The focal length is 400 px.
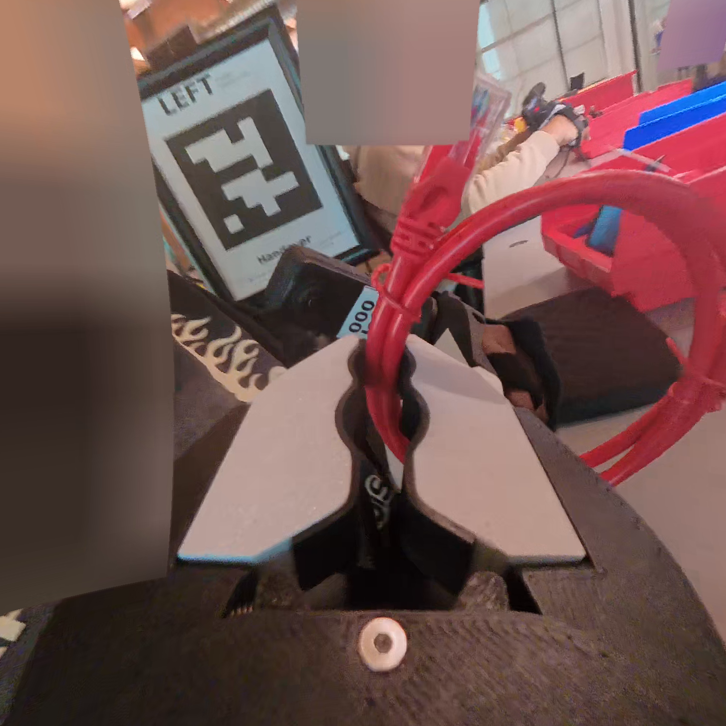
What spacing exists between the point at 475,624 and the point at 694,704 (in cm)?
2.7

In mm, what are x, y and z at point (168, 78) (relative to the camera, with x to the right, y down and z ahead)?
(-233, -344, 504)

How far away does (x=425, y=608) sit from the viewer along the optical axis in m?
0.232

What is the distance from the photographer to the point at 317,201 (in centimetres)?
55.8

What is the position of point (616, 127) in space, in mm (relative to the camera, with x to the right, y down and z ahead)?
(751, -696, 1159)

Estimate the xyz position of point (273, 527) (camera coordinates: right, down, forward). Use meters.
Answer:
(-0.015, 0.028, 0.068)

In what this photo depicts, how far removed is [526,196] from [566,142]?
3.504ft

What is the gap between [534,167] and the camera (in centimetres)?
88.1

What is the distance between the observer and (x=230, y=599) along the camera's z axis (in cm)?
6.1

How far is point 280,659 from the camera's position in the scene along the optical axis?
4.9 centimetres

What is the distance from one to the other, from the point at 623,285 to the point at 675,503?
0.207 meters

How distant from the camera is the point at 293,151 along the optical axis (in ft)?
1.759

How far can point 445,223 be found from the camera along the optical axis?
102 mm

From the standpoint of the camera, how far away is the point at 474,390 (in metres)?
0.100

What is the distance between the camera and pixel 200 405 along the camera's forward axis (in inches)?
11.83

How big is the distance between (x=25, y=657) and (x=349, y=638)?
0.675 feet
